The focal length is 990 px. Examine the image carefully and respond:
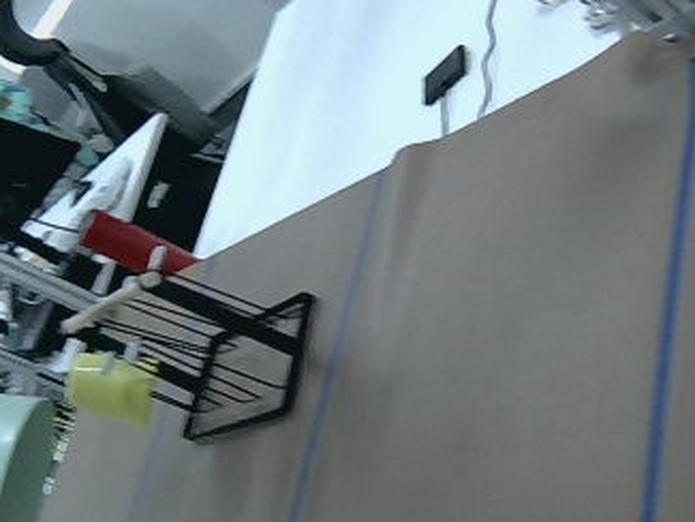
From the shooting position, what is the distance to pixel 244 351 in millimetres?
1099

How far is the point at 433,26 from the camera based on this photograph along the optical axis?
1.260 metres

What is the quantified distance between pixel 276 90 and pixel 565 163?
3.094 feet

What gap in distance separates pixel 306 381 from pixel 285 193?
46.7cm

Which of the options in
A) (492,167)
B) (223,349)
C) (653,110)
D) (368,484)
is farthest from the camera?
(223,349)

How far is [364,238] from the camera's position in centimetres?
102.1

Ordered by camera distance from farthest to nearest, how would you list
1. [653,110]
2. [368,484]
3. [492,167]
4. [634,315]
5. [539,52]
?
[539,52] → [492,167] → [368,484] → [653,110] → [634,315]

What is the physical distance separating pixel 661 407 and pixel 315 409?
16.40 inches

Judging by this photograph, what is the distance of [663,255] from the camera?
0.657 m

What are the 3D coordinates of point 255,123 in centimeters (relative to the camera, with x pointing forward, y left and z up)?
(168.7, 15.5, 23.3)

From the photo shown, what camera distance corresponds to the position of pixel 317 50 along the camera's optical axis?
62.31 inches

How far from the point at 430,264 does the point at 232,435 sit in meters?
0.327

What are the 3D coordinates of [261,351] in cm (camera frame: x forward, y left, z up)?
(106.4, 9.2, -9.9)

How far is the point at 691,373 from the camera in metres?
0.593

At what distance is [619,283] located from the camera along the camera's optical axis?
68.2 cm

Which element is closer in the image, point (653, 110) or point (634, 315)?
point (634, 315)

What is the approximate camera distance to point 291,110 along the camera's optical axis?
1.556 m

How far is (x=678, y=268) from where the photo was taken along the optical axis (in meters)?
0.640

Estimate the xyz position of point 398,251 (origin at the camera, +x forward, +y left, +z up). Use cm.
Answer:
(95.0, -4.9, 0.9)

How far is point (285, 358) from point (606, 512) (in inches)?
18.97

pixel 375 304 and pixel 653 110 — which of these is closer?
pixel 653 110

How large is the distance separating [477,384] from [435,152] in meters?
0.301

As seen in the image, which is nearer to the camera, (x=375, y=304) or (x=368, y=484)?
(x=368, y=484)
